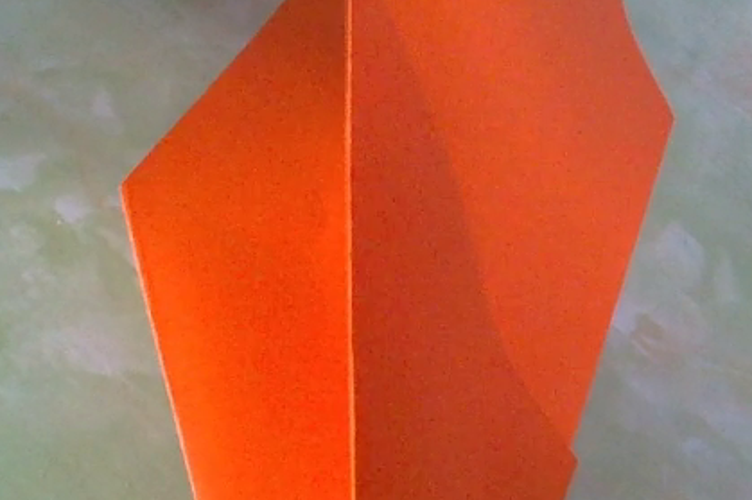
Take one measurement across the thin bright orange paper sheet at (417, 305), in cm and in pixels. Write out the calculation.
Actual span ≈ 9.7 cm
Opposite edges: (130, 225), (597, 356)
Apparent span = √((597 − 130)² + (356 − 225)²) = 485 px
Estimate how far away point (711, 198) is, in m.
0.175
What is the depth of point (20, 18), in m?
0.142
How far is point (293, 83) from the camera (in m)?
0.152
